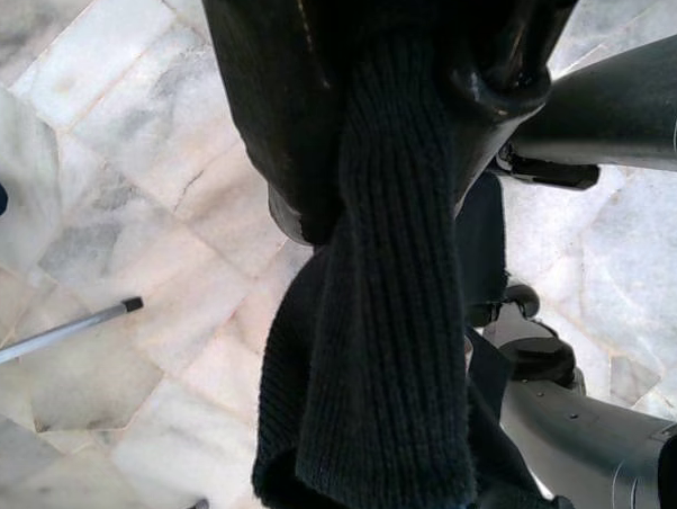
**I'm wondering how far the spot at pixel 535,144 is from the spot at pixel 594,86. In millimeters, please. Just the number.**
70

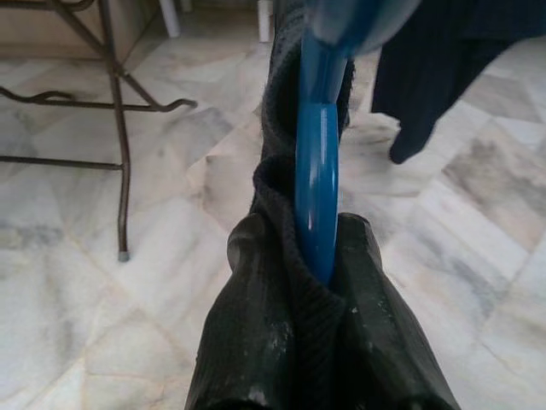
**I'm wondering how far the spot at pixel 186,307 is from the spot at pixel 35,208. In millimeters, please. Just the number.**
536

